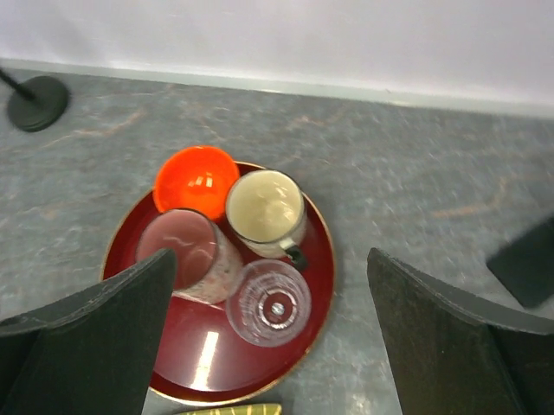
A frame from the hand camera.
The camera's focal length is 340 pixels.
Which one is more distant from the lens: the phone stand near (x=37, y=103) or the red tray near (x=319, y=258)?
the phone stand
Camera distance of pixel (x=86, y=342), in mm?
79 millimeters
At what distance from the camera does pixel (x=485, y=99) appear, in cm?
48.9 centimeters
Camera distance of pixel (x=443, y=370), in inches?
3.3 inches
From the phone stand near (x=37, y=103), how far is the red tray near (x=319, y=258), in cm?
55.0 centimeters
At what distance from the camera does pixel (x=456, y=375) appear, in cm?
7.7 centimeters
